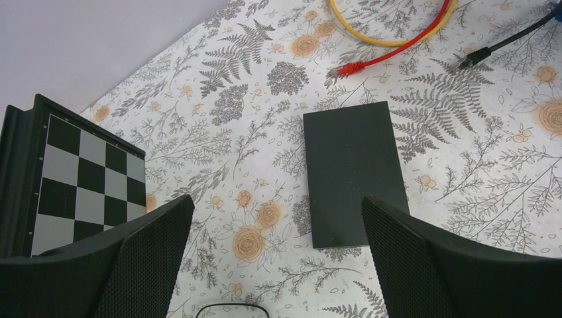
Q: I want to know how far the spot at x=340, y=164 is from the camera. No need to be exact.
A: 31 centimeters.
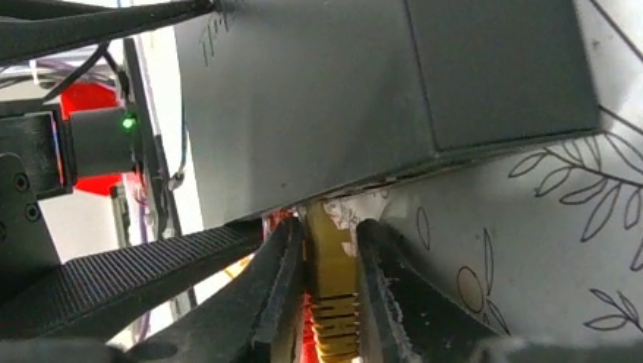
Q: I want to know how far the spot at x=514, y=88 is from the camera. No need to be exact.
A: 8 centimeters.
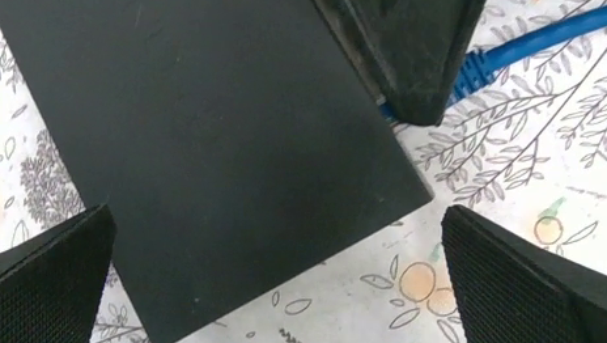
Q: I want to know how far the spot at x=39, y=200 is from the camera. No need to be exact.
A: 22 centimeters.
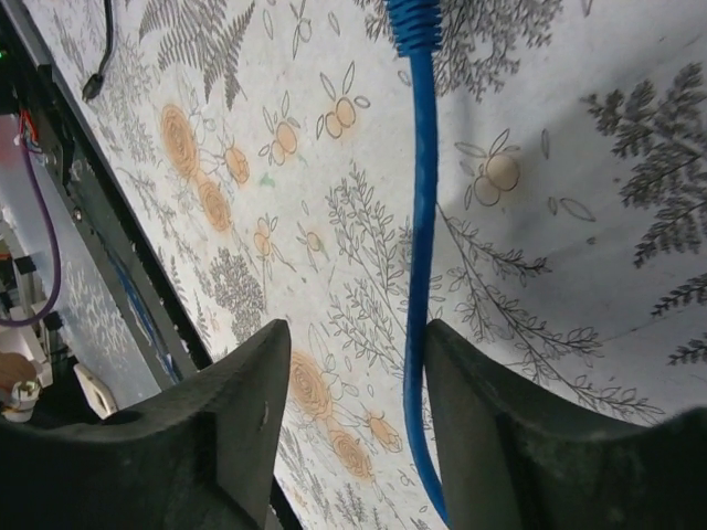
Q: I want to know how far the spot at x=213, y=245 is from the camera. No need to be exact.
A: 27 centimeters.
